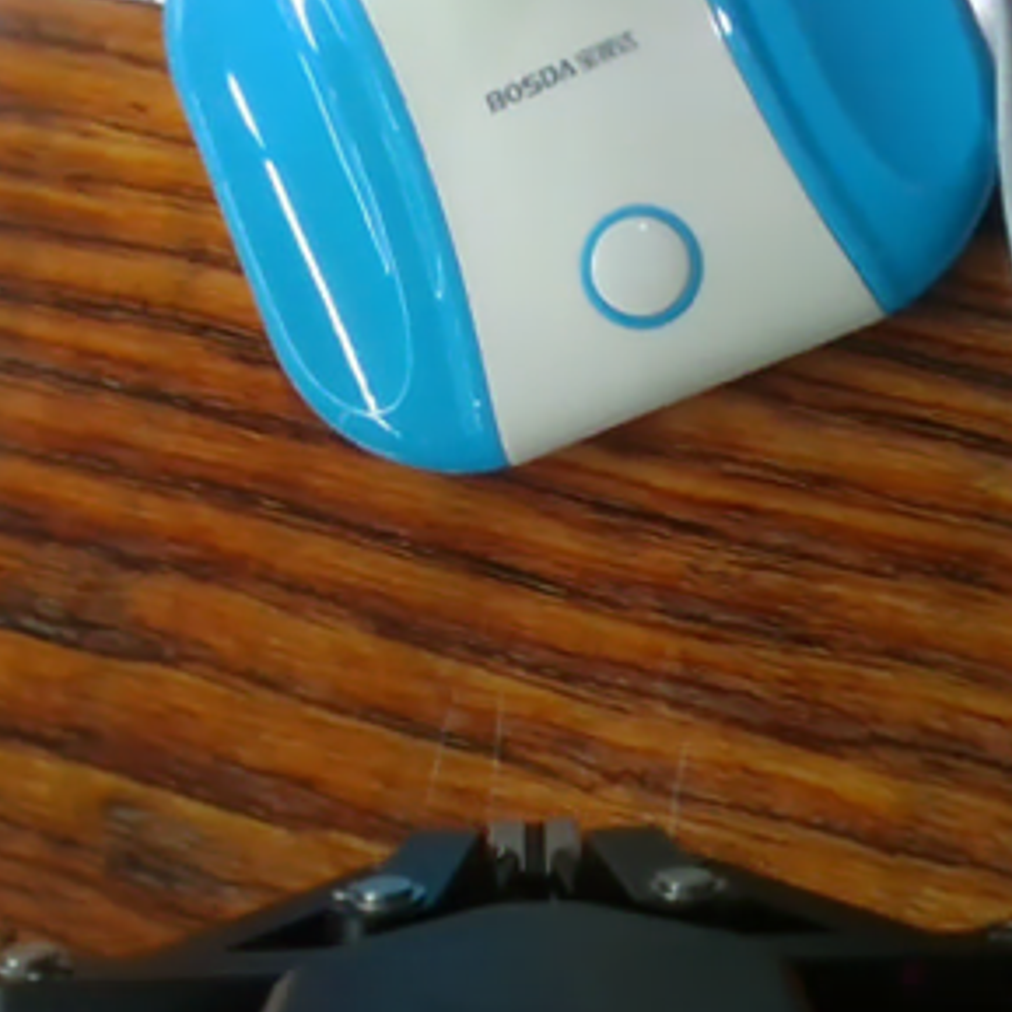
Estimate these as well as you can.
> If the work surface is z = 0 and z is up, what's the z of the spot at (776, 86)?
Approx. 32 millimetres.
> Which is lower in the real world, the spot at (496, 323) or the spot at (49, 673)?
The spot at (49, 673).
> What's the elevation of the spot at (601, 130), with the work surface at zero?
Approx. 34 millimetres.
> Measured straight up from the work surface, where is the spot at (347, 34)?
Approx. 34 millimetres.
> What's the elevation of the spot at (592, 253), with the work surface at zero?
Approx. 33 millimetres.
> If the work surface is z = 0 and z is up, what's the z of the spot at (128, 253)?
Approx. 0 millimetres.
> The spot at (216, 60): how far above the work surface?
Approx. 29 millimetres.
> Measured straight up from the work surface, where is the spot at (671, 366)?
Approx. 23 millimetres.
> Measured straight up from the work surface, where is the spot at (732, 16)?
Approx. 34 millimetres.
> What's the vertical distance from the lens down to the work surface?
Approx. 362 millimetres.
